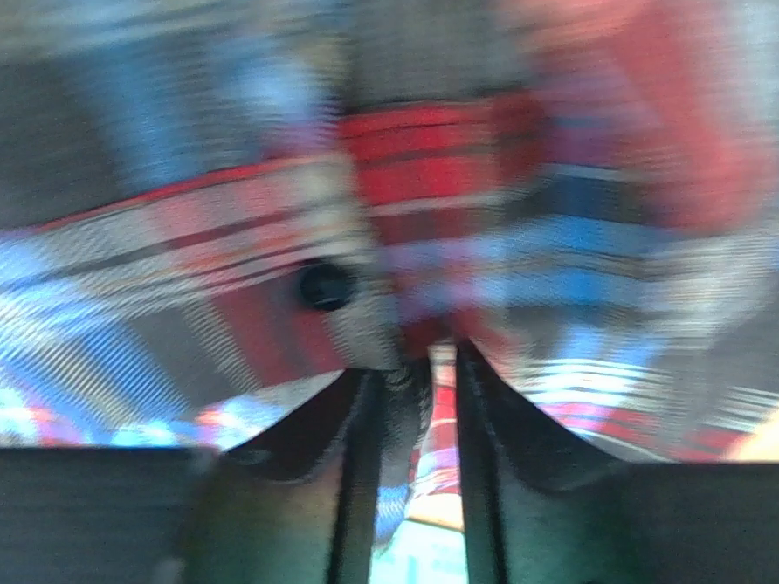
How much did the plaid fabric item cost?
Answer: The photo doesn't show a price, so I can't tell how much it cost.
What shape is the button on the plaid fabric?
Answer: The button is round.
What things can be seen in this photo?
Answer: Plaid fabric, a button and the dark gripper fingers at the bottom edge can be seen.
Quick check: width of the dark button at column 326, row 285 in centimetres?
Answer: 1.2 centimetres
